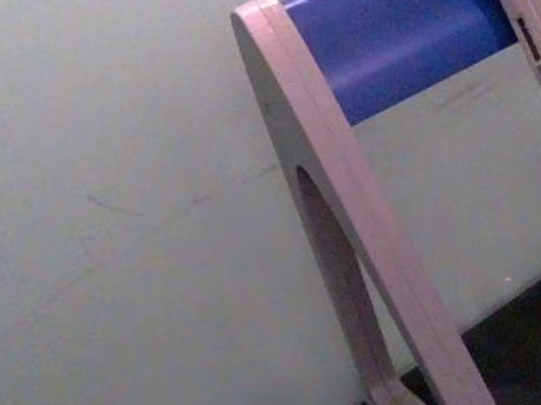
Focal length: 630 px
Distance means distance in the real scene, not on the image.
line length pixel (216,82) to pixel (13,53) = 4.3 inches
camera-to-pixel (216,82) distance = 14.6 inches
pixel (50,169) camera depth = 14.3 inches
